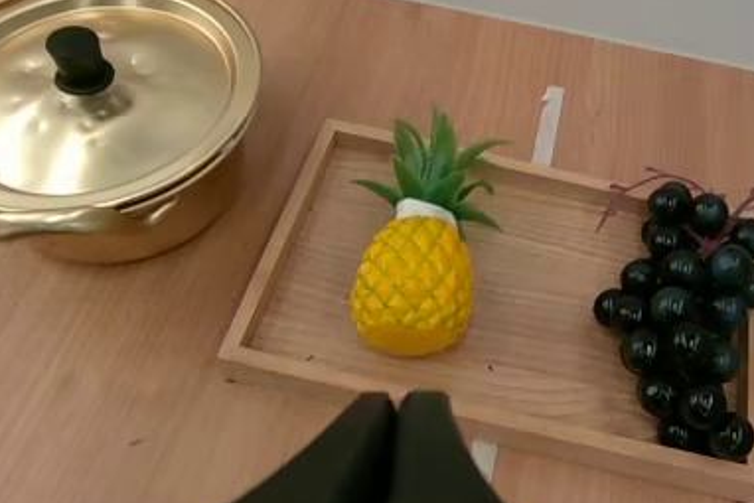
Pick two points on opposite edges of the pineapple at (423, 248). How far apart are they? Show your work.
True size ≈ 12.9 cm
Edge pixels: (416, 356), (434, 108)
Apparent size = √((434 − 416)² + (356 − 108)²) = 249 px
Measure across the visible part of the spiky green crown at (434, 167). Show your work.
True size ≈ 4.4 cm
Edge pixels: (428, 199), (446, 116)
Apparent size = √((446 − 428)² + (199 − 116)²) = 85 px
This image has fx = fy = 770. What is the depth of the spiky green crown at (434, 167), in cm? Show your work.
Distance from the camera = focal length × true size ÷ apparent size = 770 × 4.4 ÷ 85 = 39.9 cm
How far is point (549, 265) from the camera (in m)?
0.429
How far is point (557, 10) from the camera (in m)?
0.547
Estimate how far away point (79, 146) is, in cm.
36.4
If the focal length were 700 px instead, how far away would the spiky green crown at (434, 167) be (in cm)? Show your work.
Distance from the camera = focal length × true size ÷ apparent size = 700 × 4.4 ÷ 85 = 36.2 cm
